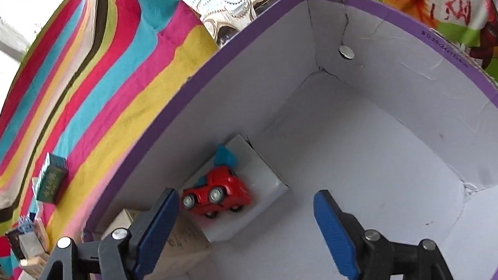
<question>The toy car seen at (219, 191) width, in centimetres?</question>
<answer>3.3 cm</answer>
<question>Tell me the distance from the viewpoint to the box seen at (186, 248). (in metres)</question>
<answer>0.173 m</answer>
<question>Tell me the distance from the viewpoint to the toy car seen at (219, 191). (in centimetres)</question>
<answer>15.3 cm</answer>
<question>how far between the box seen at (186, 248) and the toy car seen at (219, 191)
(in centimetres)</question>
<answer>7.5 cm</answer>
